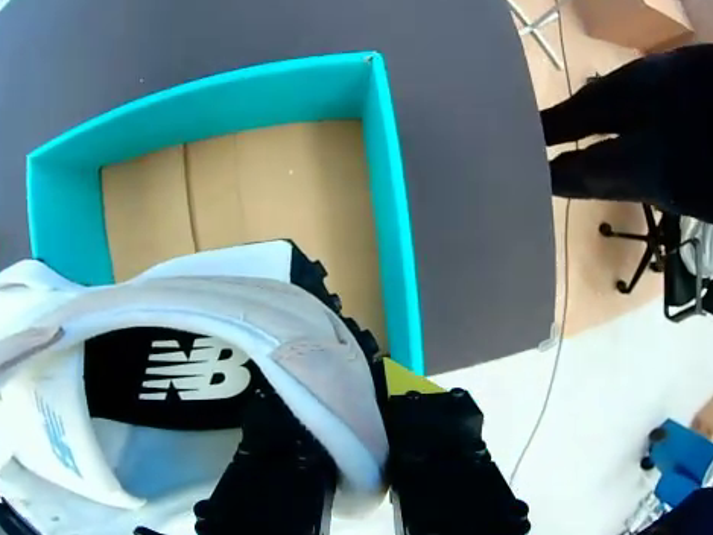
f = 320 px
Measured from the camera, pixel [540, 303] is 39.0 centimeters away.
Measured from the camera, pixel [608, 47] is 99.5 centimeters away.
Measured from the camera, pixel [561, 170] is 75.5 centimeters away.
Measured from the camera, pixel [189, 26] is 29.5 centimeters away.
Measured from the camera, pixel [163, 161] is 32.4 centimeters away.
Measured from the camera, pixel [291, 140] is 32.9 centimeters away.
